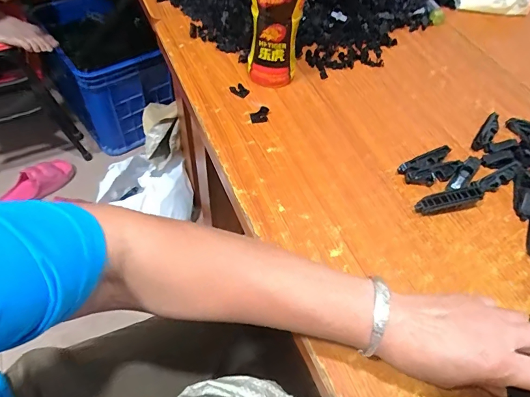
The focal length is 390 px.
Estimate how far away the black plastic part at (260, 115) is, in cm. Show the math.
Edge pixels: (249, 114), (268, 114)
Physical size ≈ 2.5 cm
Size in pixels = 268 - 249 = 19 px
Depth = focal length · physical size / size in pixels = 390 · 2.5 / 19 = 51.3 cm
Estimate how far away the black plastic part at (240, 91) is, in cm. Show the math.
Edge pixels: (230, 86), (244, 98)
Physical size ≈ 2.6 cm
Size in pixels = √((244 - 230)² + (98 - 86)²) = 18 px
Depth = focal length · physical size / size in pixels = 390 · 2.6 / 18 = 56.3 cm
